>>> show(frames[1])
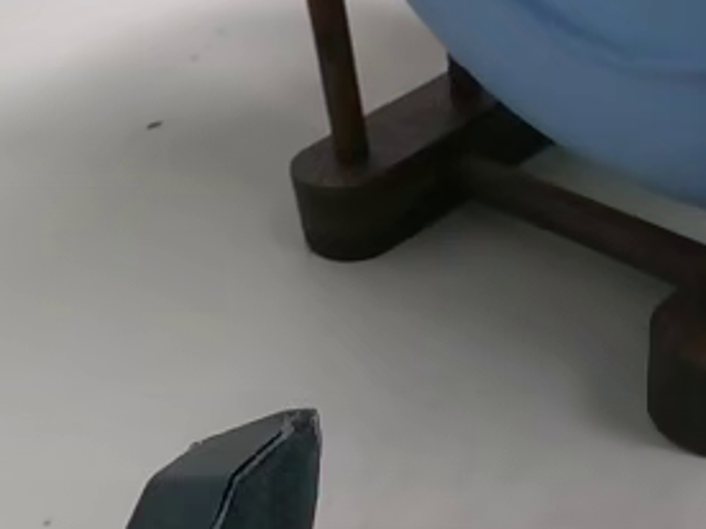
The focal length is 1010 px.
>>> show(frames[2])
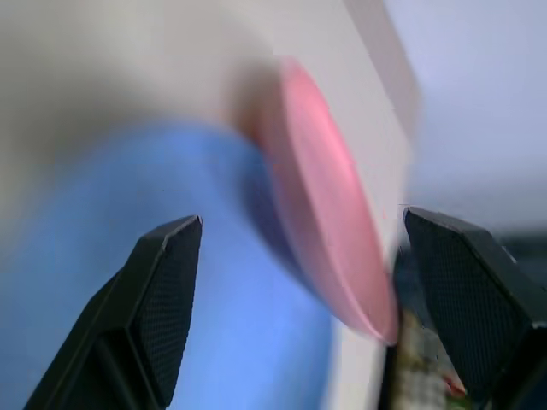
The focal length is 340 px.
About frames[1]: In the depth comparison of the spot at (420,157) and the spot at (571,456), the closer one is the spot at (571,456).
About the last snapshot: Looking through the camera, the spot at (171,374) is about 7.3 centimeters away.
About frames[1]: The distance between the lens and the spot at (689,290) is 16.7 centimeters.
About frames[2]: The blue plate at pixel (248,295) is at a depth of 20.5 centimeters.
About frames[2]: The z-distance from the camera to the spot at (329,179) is 29.3 centimeters.
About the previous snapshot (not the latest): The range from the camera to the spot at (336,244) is 22.1 centimeters.
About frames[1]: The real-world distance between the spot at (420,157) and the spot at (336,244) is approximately 2.6 centimeters.
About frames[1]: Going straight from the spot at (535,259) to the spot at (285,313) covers 5.4 centimeters.
